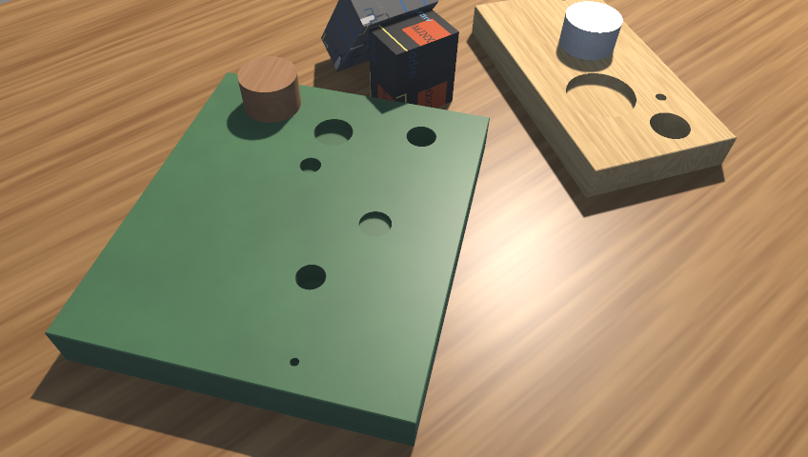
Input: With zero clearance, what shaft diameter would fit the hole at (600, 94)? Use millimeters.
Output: Roughly 48 mm
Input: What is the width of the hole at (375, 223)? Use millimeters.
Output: Roughly 18 mm
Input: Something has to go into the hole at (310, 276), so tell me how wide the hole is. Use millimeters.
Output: Roughly 16 mm
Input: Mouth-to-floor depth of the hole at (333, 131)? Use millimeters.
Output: Roughly 8 mm
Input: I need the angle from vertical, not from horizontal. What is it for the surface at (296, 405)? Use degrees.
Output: Roughly 0 degrees
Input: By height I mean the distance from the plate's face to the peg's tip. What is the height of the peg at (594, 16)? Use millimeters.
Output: Roughly 23 mm
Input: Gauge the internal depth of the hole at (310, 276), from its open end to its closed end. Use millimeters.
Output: Roughly 15 mm
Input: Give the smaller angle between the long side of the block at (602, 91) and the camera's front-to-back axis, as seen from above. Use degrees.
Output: Roughly 20 degrees
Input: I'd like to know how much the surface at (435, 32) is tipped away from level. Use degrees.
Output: Roughly 0 degrees
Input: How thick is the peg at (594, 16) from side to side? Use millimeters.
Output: Roughly 41 mm
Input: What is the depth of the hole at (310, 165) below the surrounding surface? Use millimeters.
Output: Roughly 6 mm
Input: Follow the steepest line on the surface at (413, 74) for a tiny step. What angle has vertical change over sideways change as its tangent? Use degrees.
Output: Roughly 90 degrees
